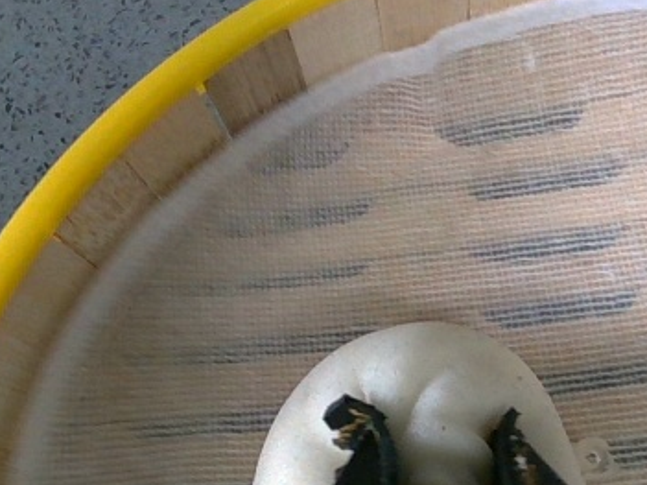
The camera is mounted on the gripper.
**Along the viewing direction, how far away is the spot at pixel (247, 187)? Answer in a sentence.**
In camera coordinates, the spot at pixel (247, 187) has a depth of 14.4 centimetres.

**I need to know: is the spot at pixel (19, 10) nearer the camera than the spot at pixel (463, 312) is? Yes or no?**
no

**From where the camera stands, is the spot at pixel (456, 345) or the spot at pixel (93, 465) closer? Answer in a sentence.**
Weighing the spot at pixel (456, 345) against the spot at pixel (93, 465) for camera distance, the nearer is the spot at pixel (456, 345).

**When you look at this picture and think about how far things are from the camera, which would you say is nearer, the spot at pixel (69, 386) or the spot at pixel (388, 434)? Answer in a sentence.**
Measured from the camera, the closer of the spot at pixel (69, 386) and the spot at pixel (388, 434) is the spot at pixel (388, 434).

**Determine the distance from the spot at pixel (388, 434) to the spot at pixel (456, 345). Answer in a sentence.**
The vector from the spot at pixel (388, 434) to the spot at pixel (456, 345) has a length of 1.6 centimetres.

